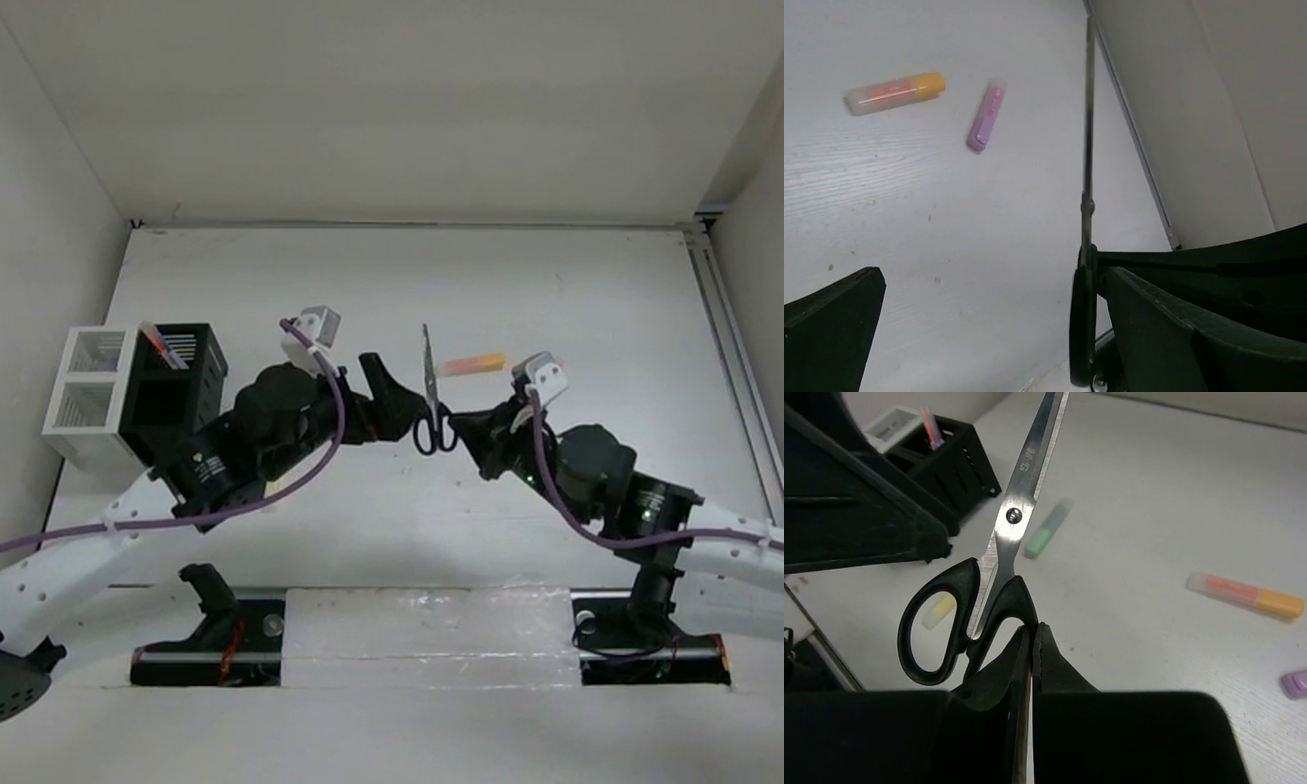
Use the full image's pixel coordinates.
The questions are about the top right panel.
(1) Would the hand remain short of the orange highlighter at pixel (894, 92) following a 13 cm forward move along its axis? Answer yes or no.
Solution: yes
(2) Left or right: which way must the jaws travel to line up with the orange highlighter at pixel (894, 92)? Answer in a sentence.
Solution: The orange highlighter at pixel (894, 92) is positioned to the gripper's left.
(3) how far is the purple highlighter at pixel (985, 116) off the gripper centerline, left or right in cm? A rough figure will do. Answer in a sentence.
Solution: The off-center distance of the purple highlighter at pixel (985, 116) from the gripper centerline is 2 cm to the left.
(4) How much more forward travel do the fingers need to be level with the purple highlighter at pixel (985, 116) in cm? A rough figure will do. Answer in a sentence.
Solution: Ignoring sideways offset, the purple highlighter at pixel (985, 116) is ahead of the fingertips along the tool axis by 33 cm.
